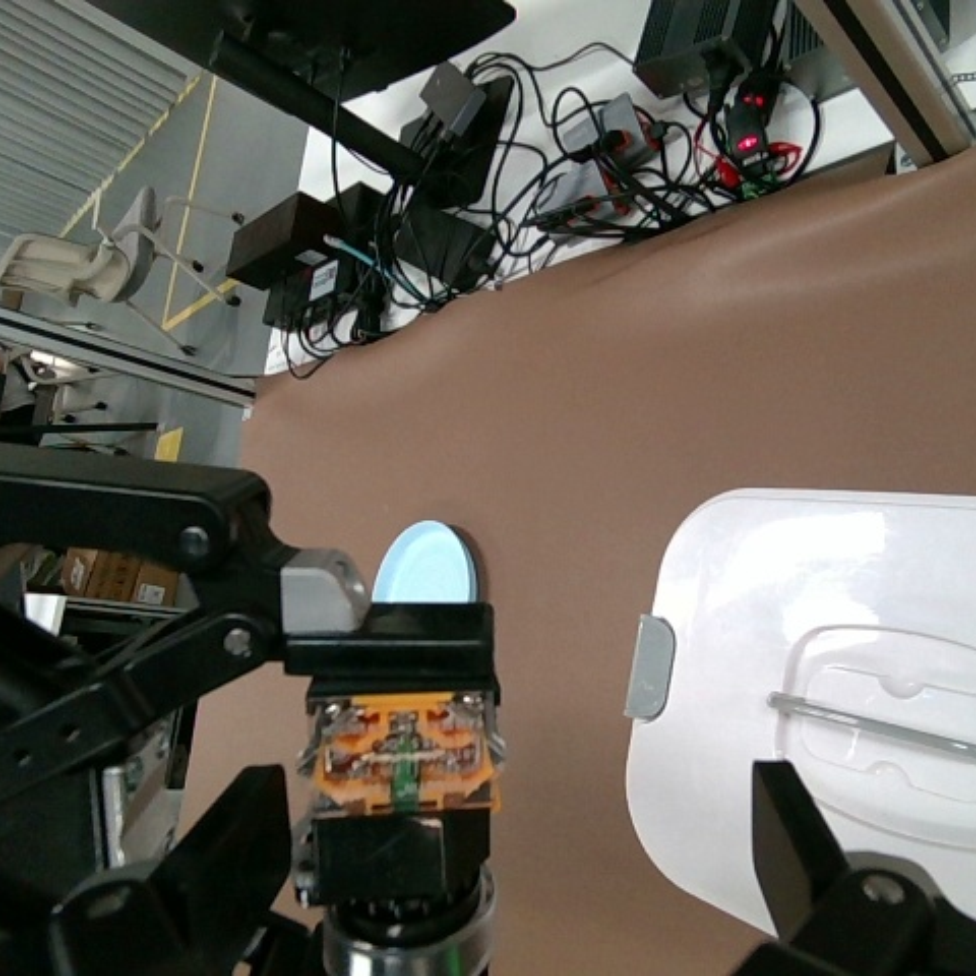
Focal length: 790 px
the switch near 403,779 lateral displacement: 20 millimeters left
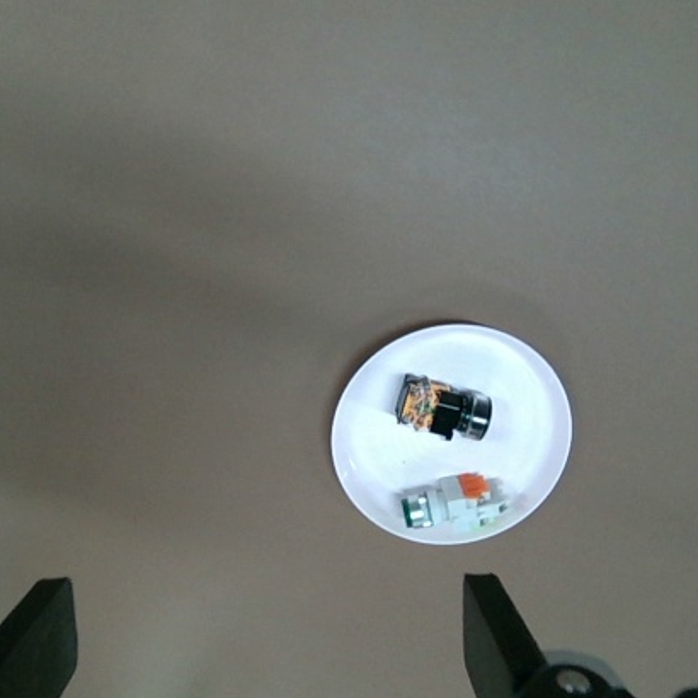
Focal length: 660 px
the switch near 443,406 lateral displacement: 110 millimeters right
